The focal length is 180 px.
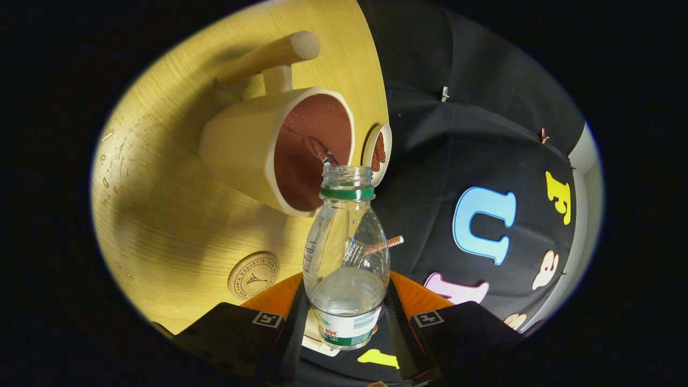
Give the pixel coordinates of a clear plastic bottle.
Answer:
(346, 257)

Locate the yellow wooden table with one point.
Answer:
[160,215]

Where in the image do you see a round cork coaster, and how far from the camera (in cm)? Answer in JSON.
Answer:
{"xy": [253, 275], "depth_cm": 20.2}

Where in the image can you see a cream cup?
(279, 148)

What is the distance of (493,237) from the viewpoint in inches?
18.60

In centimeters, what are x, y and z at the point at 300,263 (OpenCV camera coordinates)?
(-9.3, 14.0, 31.2)

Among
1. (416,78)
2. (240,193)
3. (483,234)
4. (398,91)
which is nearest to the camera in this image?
(240,193)

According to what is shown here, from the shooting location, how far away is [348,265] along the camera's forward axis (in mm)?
95

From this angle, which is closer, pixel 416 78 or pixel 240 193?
pixel 240 193

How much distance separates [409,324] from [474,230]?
0.610m

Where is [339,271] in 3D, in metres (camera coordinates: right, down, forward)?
(-0.005, 0.047, 0.096)

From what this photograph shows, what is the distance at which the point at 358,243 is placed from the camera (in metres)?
0.097

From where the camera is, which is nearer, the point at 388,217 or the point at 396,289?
the point at 396,289

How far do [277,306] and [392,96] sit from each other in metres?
1.048

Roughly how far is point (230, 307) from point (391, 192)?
637mm

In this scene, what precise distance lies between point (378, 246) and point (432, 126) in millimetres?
875

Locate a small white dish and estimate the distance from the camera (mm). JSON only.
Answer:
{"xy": [378, 153], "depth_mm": 518}

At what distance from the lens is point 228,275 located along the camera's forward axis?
6.45 inches

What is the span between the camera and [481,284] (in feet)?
1.389

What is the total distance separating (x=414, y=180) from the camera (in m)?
0.643

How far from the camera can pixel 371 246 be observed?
98mm

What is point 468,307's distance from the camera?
0.060 metres
